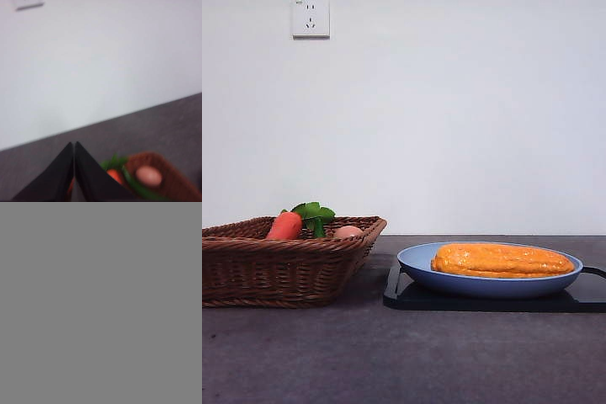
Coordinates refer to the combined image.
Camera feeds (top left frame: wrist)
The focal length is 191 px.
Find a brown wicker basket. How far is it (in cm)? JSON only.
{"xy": [172, 177], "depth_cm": 43.8}
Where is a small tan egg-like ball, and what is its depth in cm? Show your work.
Pixel: (149, 176)
Edge pixels: (136, 176), (161, 176)
Apparent size = 161 - 136 = 25 px
Physical size ≈ 5.8 cm
Depth = focal length * physical size / apparent size = 191 * 5.8 / 25 = 44.3 cm
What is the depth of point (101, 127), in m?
0.778
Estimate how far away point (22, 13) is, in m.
0.626
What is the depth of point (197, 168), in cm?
50.6
